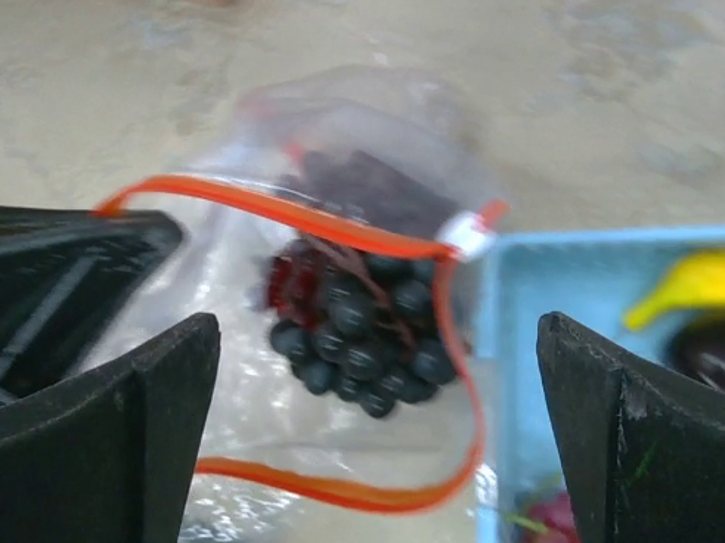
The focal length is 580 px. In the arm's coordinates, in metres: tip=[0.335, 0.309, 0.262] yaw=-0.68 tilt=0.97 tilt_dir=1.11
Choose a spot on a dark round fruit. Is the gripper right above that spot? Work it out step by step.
Dark round fruit: at (433, 366)
Spot straight below the gripper: (476, 306)
Gap right in the picture ≈ -0.009 m
Gap up in the picture ≈ -0.024 m
Picture right, in the arm's axes = (cos(yaw), sin(yaw)) = (cos(-0.68), sin(-0.68)) = (0.778, -0.629)
Picture up, in the arm's axes = (-sin(yaw), cos(yaw)) = (0.629, 0.778)
Move = gap right * picture right + gap up * picture up = -0.009 * (0.778, -0.629) + (-0.024) * (0.629, 0.778) = (-0.022, -0.013) m
New position = tip + move = (0.335, 0.309) + (-0.022, -0.013) = (0.313, 0.296) m
Distance to move = sqrt((-0.022)^2 + (-0.013)^2) = 0.026 m
Lined up (within 0.02 m)? 0.026 >= 0.02, so no
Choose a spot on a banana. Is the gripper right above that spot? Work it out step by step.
Banana: at (712, 278)
Spot straight below the gripper: (476, 306)
Gap right in the picture ≈ 0.123 m
Gap up in the picture ≈ 0.015 m
Picture right, in the arm's axes = (cos(yaw), sin(yaw)) = (cos(-0.68), sin(-0.68)) = (0.778, -0.629)
Picture up, in the arm's axes = (-sin(yaw), cos(yaw)) = (0.629, 0.778)
Move = gap right * picture right + gap up * picture up = 0.123 * (0.778, -0.629) + 0.015 * (0.629, 0.778) = (0.105, -0.066) m
New position = tip + move = (0.335, 0.309) + (0.105, -0.066) = (0.440, 0.243) m
Distance to move = sqrt(0.105^2 + (-0.066)^2) = 0.124 m
Lined up (within 0.02 m)? 0.124 >= 0.02, so no
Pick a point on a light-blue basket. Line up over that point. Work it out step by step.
Light-blue basket: at (583, 275)
Spot straight below the gripper: (476, 306)
Gap right in the picture ≈ 0.057 m
Gap up in the picture ≈ 0.017 m
Picture right, in the arm's axes = (cos(yaw), sin(yaw)) = (cos(-0.68), sin(-0.68)) = (0.778, -0.629)
Picture up, in the arm's axes = (-sin(yaw), cos(yaw)) = (0.629, 0.778)
Move = gap right * picture right + gap up * picture up = 0.057 * (0.778, -0.629) + 0.017 * (0.629, 0.778) = (0.055, -0.023) m
New position = tip + move = (0.335, 0.309) + (0.055, -0.023) = (0.390, 0.286) m
Distance to move = sqrt(0.055^2 + (-0.023)^2) = 0.060 m
Already lined up (within 0.02 m)? 0.060 >= 0.02, so no
